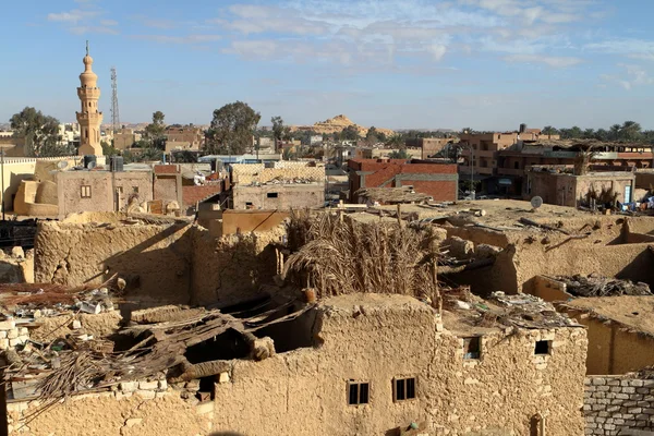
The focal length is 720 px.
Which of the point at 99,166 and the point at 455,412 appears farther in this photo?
the point at 99,166

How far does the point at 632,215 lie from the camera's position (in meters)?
22.0

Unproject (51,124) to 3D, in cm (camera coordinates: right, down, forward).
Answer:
(-2597, -879, 6769)

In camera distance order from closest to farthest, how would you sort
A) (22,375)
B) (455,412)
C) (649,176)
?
(22,375) < (455,412) < (649,176)

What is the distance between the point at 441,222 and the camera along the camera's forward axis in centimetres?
2027

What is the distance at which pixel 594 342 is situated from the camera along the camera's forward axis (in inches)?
483

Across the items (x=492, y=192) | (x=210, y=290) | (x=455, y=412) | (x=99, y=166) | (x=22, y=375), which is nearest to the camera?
(x=22, y=375)

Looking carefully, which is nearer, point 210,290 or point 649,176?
point 210,290

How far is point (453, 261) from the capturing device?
1356 centimetres

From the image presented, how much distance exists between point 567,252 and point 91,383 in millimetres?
10371

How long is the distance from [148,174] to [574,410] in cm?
2014

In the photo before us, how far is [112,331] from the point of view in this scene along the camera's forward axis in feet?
33.3

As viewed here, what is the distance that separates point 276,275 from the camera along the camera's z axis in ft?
37.7

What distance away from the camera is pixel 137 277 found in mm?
12961

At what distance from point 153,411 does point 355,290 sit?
316 centimetres

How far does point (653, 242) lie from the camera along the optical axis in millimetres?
17000

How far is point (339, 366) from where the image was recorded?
9.04 metres

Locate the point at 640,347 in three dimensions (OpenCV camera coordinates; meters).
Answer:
(5.10, 2.10, 11.67)

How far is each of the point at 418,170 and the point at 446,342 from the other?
78.3 ft

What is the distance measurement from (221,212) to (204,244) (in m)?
4.24

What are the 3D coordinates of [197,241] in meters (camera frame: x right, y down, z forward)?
(-2.28, 0.41, 12.67)

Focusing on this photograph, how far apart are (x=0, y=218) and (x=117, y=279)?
26.9m

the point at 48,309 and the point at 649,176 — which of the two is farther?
the point at 649,176
